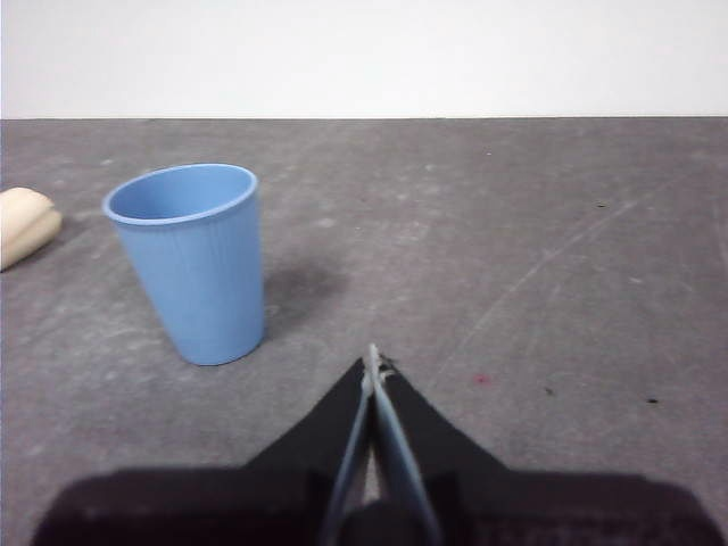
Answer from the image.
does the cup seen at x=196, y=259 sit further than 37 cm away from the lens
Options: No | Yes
No
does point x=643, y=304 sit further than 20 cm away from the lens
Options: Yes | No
Yes
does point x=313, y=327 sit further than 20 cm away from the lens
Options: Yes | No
Yes
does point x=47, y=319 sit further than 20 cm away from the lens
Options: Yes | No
Yes
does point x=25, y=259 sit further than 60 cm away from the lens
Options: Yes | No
No
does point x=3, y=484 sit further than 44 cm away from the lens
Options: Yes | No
No
